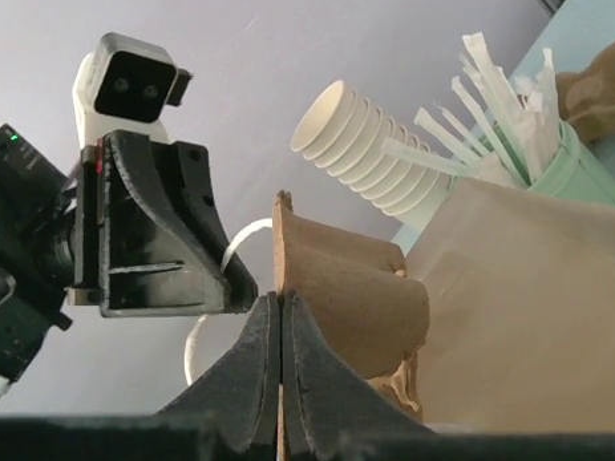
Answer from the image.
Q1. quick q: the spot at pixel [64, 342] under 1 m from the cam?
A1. yes

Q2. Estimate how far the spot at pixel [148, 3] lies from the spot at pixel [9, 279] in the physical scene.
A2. around 0.461 m

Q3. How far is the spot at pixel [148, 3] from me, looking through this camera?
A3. around 0.702 m

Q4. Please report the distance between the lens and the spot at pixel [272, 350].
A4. around 0.104 m

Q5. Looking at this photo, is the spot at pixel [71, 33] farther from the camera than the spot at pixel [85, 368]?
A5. no

